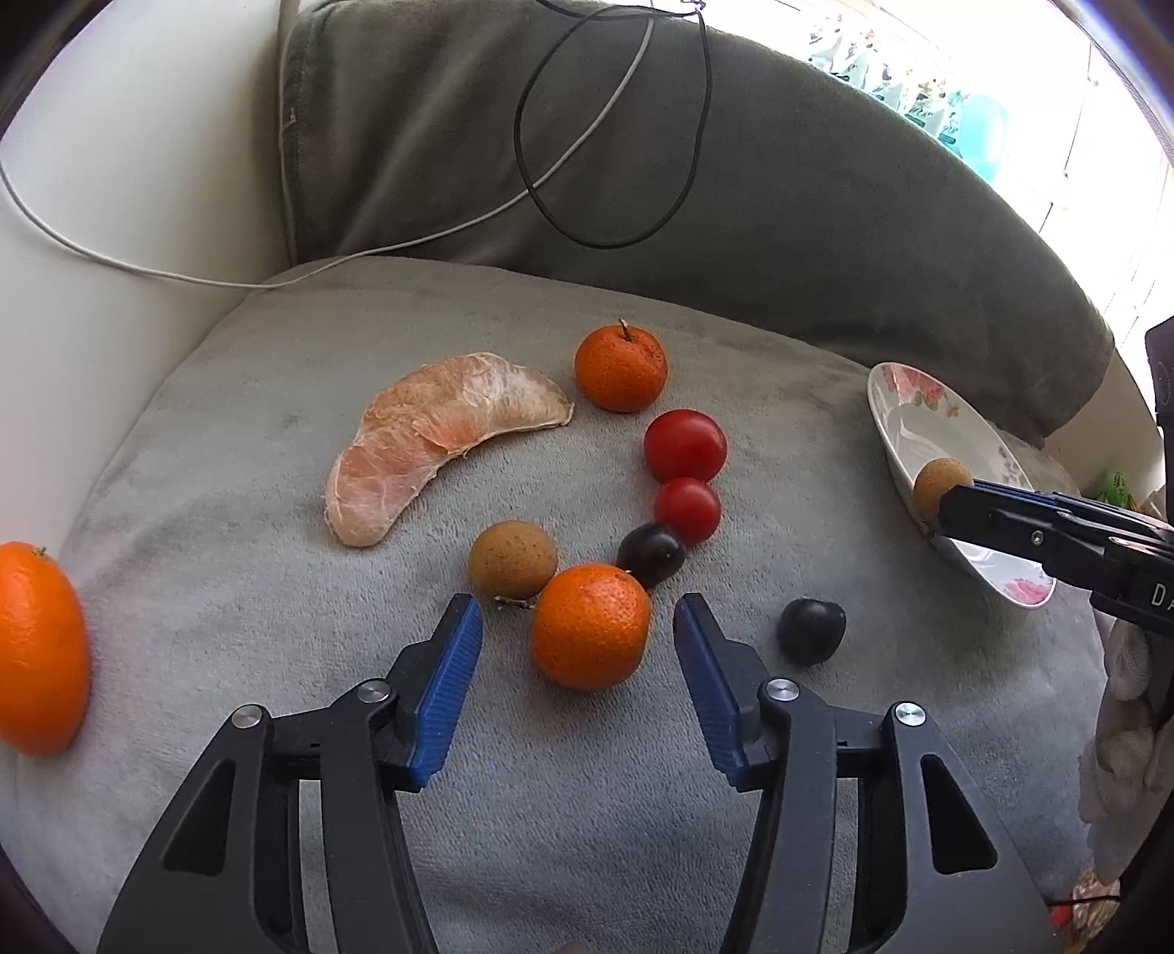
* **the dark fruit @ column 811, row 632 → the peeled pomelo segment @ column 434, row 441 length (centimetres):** 14.4
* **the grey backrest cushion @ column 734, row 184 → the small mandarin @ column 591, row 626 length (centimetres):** 26.6
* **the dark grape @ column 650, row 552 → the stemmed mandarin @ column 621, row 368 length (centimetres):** 8.1
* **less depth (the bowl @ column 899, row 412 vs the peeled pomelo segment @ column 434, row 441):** peeled pomelo segment
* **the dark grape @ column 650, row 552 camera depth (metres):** 0.141
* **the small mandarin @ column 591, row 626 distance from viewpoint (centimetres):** 10.6
